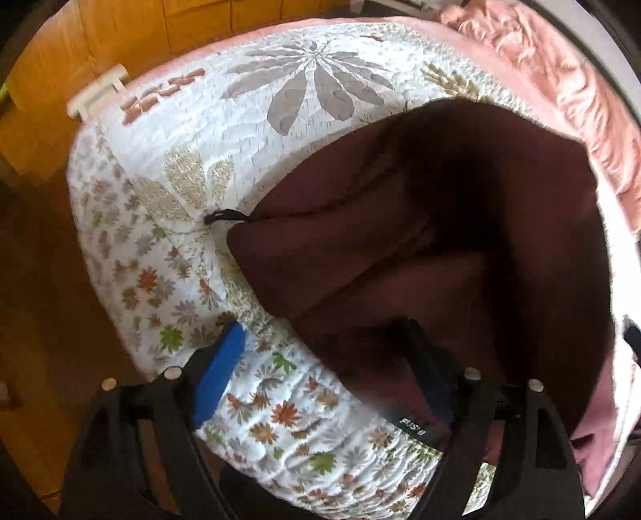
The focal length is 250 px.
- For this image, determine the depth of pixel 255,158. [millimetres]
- 141 millimetres
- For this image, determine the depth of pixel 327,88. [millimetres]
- 176 millimetres
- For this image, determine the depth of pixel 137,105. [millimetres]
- 144 millimetres
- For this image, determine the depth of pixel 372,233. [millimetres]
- 122 millimetres
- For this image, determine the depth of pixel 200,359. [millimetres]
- 77 millimetres
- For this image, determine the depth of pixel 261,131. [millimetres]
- 148 millimetres
